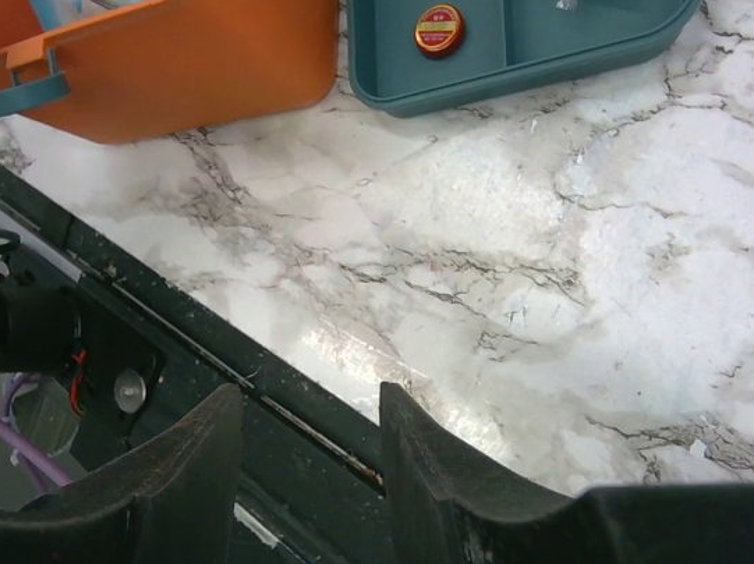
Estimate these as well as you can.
Can you confirm the jaws are lined up with the teal tray at (524, 43) to within 2 inches?

no

Which way is the orange box at (190, 57) from the fingertips, left or right, and how far, in inches? Tell me briefly.

Maybe 2.4 inches left.

Please report the distance between the lens and the orange box at (190, 57). In inches, please. Tell me briefly.

Approximately 10.4 inches.

Would moving the gripper 10 inches in its pointing direction leave it still before the teal tray at (524, 43)?

no

